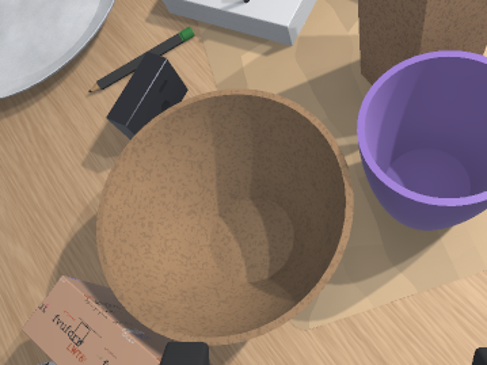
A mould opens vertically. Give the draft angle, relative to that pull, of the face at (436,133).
13°
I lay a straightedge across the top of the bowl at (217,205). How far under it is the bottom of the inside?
7.6 cm
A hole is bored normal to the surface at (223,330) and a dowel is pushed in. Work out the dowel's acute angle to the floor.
21°
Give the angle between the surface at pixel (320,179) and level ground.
63°
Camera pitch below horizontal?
63°
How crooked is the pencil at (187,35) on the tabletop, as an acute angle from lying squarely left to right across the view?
26°
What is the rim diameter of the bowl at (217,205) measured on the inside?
14.5 cm
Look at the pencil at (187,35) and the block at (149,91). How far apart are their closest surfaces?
2.9 cm
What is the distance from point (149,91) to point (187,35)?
8.6 cm
